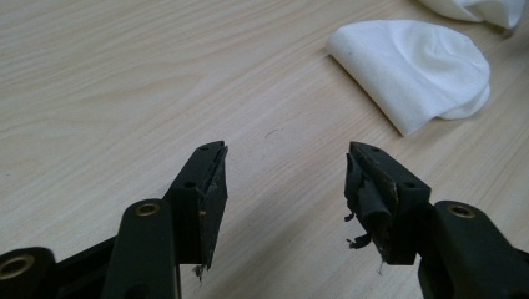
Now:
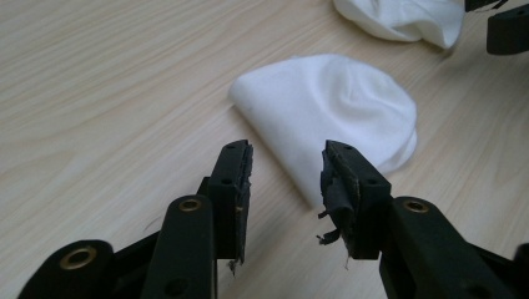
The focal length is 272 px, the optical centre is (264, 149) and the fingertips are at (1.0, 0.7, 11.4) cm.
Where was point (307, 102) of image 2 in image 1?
[396, 53]
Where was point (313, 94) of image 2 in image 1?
[399, 49]
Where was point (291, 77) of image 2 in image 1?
[382, 33]
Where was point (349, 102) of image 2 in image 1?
[433, 55]
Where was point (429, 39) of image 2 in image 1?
[492, 21]
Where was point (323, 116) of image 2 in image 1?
[409, 65]
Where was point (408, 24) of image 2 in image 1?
[476, 3]
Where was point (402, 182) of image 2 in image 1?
[473, 128]
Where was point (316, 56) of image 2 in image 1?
[399, 20]
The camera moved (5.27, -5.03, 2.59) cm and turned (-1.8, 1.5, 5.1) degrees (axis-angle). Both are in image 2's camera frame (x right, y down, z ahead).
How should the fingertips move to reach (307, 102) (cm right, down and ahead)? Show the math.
Same point in image 1: (396, 53)
Lens distortion: small
Corrected for the turn = (396, 53) rotated by (1.8, -1.5, -5.1) degrees = (379, 33)
Parallax in x = 379 - 307 = 72 px
Pixels from centre = 379 - 264 = 115 px
Depth = (focal length · move right - pixels from centre · move ahead) / parallax = (272 · 5.27 - 115 · 2.59) / 72 = (1433.44 - 297.85) / 72 = 1135.59 / 72 = 15.8 cm
Right of the camera = (x - centre x) · depth / focal length = (307 - 264) · 15.8 / 272 = 2.5 cm
Down from the camera = (y - centre y) · depth / focal length = (102 - 149) · 15.8 / 272 = -2.7 cm
Offset = (right, down, depth) - fingertips = (2.5, -2.7, 15.8) - (1.0, 0.7, 11.4) = (1.5, -3.4, 4.4) cm
Between the fingers? no
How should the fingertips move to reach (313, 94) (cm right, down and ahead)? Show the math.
Same point in image 1: (399, 49)
Lens distortion: small
Corrected for the turn = (399, 49) rotated by (1.8, -1.5, -5.1) degrees = (382, 29)
Parallax in x = 382 - 313 = 69 px
Pixels from centre = 382 - 264 = 118 px
Depth = (focal length · move right - pixels from centre · move ahead) / parallax = (272 · 5.27 - 118 · 2.59) / 69 = (1433.44 - 305.62) / 69 = 1127.82 / 69 = 16.3 cm
Right of the camera = (x - centre x) · depth / focal length = (313 - 264) · 16.3 / 272 = 2.9 cm
Down from the camera = (y - centre y) · depth / focal length = (94 - 149) · 16.3 / 272 = -3.3 cm
Offset = (right, down, depth) - fingertips = (2.9, -3.3, 16.3) - (1.0, 0.7, 11.4) = (1.9, -4.0, 4.9) cm
Between the fingers? no
